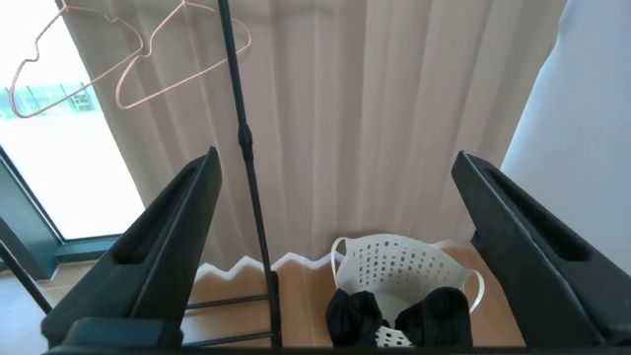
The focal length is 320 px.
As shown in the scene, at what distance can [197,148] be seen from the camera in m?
1.03

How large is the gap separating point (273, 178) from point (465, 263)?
0.92 metres

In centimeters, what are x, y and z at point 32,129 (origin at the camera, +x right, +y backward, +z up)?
(-102.4, -115.0, 17.2)

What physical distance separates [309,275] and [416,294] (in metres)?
0.43

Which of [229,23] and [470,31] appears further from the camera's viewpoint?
[470,31]

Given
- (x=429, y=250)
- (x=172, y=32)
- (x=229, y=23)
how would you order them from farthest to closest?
1. (x=429, y=250)
2. (x=172, y=32)
3. (x=229, y=23)

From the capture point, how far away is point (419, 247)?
1.12 meters

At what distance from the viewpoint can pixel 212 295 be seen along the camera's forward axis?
4.161ft

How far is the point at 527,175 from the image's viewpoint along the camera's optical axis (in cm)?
113.8

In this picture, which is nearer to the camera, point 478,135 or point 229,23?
point 229,23

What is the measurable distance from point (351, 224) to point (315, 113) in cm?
51.8

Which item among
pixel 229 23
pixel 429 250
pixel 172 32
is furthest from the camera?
pixel 429 250

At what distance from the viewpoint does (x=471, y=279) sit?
966 mm

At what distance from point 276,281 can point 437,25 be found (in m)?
1.07

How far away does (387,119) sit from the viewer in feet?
3.44

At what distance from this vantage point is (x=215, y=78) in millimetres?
914

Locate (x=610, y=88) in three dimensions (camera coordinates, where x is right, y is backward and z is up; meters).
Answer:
(0.788, -0.840, 0.235)

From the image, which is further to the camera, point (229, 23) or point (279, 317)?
point (279, 317)

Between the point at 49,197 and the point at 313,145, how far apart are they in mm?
1155

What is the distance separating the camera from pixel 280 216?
1290 millimetres

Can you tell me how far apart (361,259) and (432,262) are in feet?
0.81

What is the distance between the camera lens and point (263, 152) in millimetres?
1080

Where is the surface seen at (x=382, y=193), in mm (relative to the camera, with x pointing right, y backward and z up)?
(269, -1261, -66)
